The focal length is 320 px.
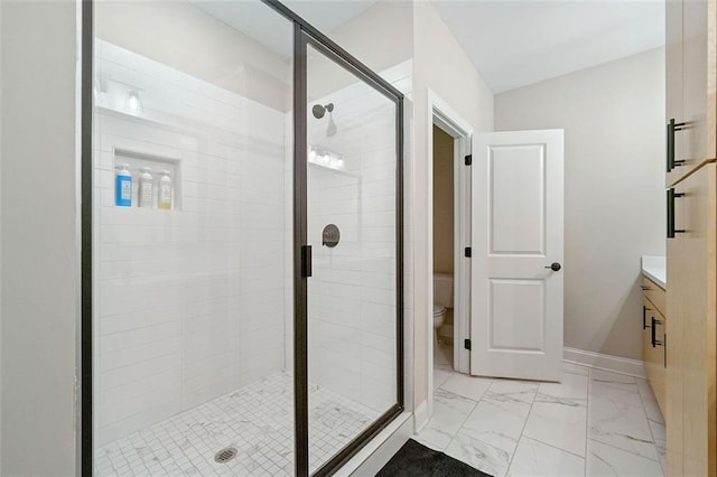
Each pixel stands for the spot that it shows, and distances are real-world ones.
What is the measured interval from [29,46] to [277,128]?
202cm

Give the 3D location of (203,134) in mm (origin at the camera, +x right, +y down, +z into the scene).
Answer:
(-998, -666, 2066)

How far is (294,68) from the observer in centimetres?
140

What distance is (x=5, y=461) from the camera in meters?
0.33

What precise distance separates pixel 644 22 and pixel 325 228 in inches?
103

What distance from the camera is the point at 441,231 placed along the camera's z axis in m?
3.57

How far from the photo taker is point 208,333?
2127mm

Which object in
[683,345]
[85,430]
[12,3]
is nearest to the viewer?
[12,3]

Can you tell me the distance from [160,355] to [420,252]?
1663 mm

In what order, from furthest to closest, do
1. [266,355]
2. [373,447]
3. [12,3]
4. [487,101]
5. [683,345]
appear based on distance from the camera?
[487,101] → [266,355] → [373,447] → [683,345] → [12,3]

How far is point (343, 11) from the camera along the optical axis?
205 centimetres

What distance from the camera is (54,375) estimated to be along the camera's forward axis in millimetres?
370

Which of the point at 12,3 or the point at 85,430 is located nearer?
the point at 12,3

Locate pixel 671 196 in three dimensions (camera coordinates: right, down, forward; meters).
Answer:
(1.04, -0.14, 1.07)

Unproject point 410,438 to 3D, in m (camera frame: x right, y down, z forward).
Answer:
(0.29, 1.13, 1.81)

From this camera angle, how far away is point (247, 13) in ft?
6.47

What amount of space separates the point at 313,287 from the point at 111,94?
145 cm

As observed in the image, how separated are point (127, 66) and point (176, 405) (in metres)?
1.96

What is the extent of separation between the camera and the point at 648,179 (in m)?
2.53

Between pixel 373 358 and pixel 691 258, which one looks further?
pixel 373 358

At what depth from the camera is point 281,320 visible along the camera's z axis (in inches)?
84.0

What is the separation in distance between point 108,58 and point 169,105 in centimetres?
34

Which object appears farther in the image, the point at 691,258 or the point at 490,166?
the point at 490,166
